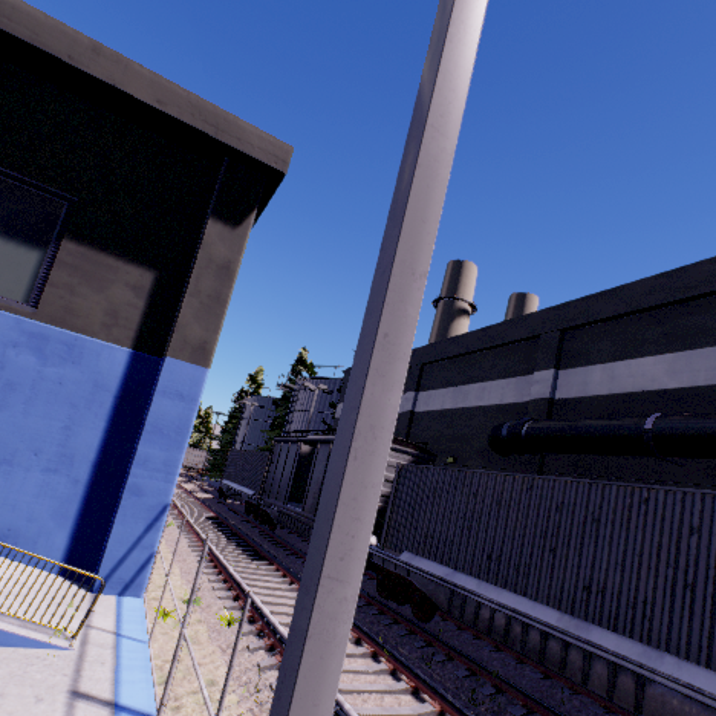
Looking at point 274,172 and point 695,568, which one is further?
point 274,172

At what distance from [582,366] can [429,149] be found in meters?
15.3

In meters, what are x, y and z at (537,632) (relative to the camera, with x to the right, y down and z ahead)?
(3.27, 5.00, 8.30)

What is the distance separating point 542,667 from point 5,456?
1214 centimetres

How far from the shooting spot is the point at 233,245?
39.3ft

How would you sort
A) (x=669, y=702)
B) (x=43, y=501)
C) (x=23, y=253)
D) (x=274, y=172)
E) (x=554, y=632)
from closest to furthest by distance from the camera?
(x=669, y=702)
(x=554, y=632)
(x=43, y=501)
(x=23, y=253)
(x=274, y=172)

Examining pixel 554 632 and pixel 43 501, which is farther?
pixel 43 501

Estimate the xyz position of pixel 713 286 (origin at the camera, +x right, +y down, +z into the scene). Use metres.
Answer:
(9.20, -1.79, 12.45)

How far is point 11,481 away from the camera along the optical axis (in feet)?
32.3

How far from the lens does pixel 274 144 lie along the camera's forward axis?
40.3ft

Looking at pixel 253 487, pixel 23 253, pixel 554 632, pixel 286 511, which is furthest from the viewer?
pixel 253 487

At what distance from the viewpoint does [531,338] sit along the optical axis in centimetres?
1833

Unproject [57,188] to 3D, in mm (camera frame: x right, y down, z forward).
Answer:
(-6315, -3492, 11071)

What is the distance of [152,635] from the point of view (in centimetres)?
770

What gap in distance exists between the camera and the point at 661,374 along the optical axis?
13142mm

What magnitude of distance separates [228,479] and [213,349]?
88.3 ft

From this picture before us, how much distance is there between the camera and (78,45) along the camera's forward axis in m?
10.8

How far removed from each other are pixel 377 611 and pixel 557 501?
633 centimetres

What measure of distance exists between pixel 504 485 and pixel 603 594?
126 inches

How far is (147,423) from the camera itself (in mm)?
10576

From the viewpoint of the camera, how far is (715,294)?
12.6 metres

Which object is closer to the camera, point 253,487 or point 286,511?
point 286,511

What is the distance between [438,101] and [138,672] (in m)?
7.82
